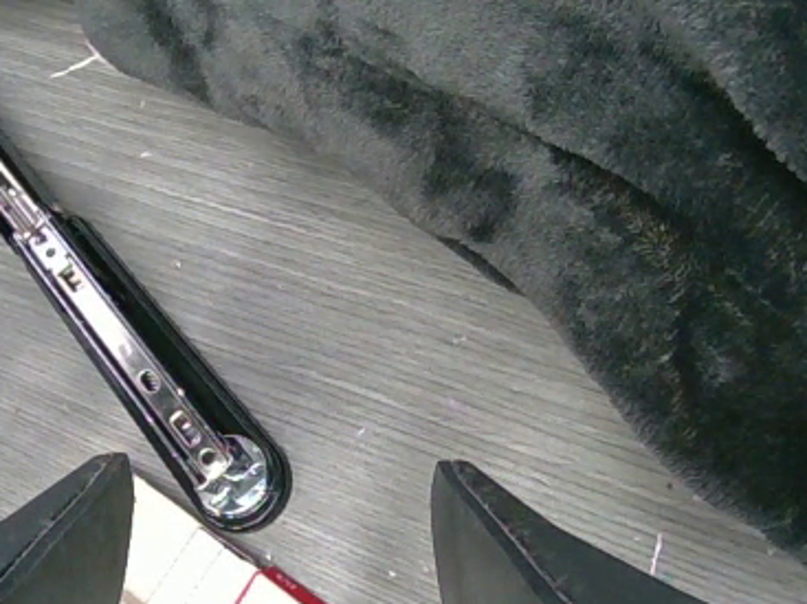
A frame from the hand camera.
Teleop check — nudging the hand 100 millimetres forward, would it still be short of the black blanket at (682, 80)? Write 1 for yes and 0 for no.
0

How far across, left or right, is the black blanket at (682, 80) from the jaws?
2.9 inches to the right

